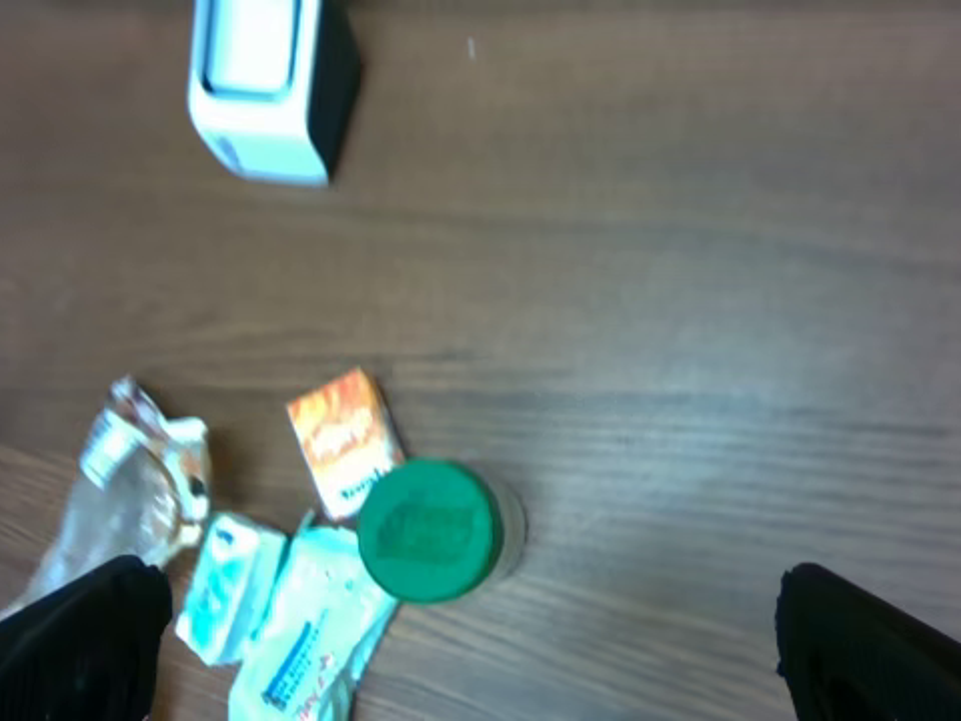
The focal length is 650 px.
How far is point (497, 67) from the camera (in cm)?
44.6
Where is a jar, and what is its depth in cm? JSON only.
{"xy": [441, 519], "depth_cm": 29.6}
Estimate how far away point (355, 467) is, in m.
0.370
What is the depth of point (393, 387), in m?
0.408
